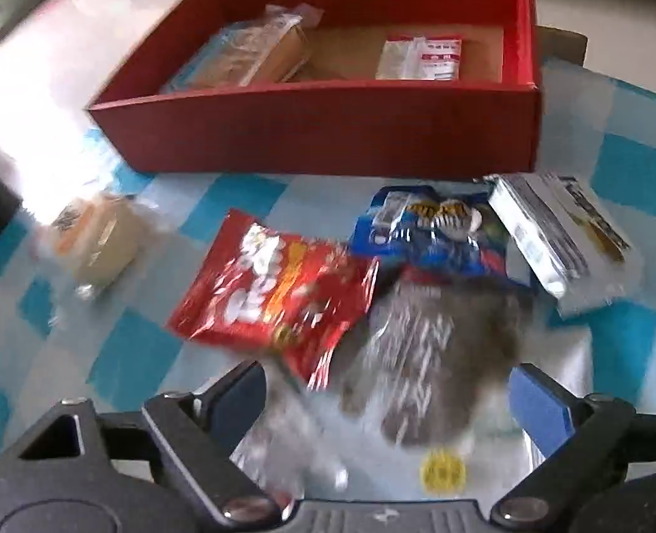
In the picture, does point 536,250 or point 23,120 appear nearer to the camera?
point 536,250

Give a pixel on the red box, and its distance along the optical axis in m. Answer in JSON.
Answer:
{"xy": [318, 125], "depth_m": 0.248}

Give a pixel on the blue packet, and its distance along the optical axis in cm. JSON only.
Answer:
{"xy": [432, 231], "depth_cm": 22.3}

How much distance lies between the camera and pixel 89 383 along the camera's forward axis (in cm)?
26.4

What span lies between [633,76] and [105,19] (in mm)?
1605

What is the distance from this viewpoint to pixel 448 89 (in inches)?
7.90

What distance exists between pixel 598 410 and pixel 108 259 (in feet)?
0.908

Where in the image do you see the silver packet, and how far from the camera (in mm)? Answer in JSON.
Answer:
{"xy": [558, 231], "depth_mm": 188}

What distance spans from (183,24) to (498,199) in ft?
1.019

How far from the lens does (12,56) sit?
5.441 feet

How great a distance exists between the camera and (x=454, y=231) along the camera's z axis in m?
0.220

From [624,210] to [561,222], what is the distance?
2.40 inches

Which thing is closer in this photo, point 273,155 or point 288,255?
point 288,255

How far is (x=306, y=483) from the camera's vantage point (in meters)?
0.188

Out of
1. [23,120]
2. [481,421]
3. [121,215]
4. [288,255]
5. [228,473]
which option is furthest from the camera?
[23,120]

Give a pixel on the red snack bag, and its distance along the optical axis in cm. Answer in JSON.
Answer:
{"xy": [273, 289], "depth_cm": 23.9}

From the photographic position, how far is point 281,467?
0.192 m

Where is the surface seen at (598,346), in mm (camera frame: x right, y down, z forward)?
(123, 38, 189)

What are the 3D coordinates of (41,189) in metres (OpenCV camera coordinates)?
(-0.276, -0.071, 0.387)

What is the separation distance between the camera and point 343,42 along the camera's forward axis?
0.359 m

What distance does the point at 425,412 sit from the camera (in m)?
0.198

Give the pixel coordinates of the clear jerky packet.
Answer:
(432,365)
